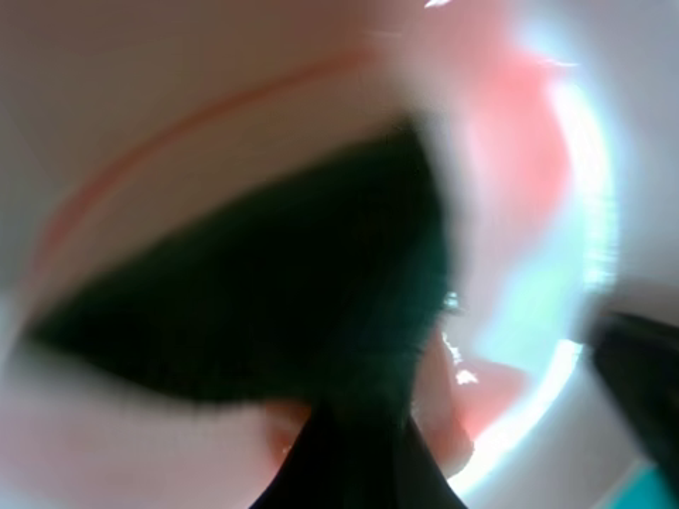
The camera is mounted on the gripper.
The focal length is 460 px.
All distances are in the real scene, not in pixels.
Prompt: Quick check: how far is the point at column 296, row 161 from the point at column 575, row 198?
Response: Approximately 53 mm

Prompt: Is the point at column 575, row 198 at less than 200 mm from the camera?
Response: Yes

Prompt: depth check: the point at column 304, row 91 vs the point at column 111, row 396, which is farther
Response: The point at column 111, row 396

